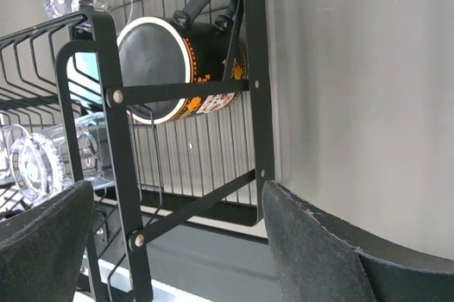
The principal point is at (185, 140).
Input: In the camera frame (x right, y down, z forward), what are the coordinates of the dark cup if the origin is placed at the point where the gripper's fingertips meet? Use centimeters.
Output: (-1.6, -10.2, 15.9)
